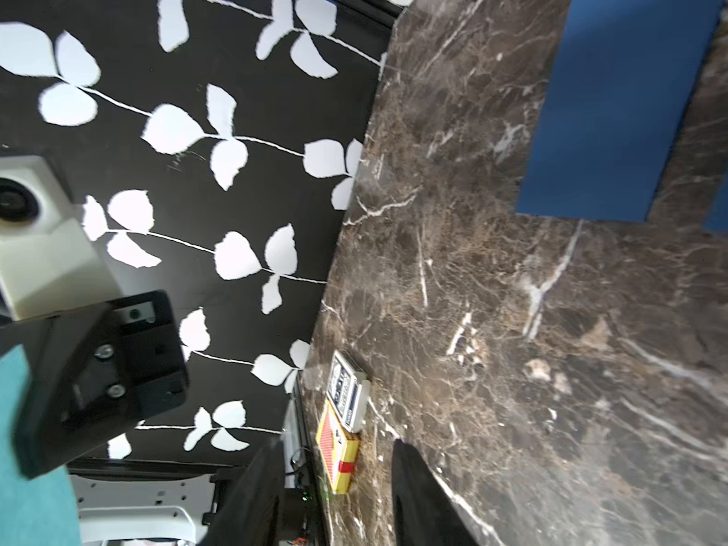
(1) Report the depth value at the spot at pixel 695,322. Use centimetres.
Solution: 13.6 cm.
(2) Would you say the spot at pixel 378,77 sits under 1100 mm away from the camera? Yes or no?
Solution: Yes.
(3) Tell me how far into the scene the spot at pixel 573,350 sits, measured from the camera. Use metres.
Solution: 0.175 m.
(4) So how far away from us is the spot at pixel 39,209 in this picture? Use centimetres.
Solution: 12.7 cm.
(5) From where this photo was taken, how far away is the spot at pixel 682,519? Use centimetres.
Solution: 12.6 cm.
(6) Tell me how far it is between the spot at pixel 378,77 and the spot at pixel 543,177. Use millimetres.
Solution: 554 mm.
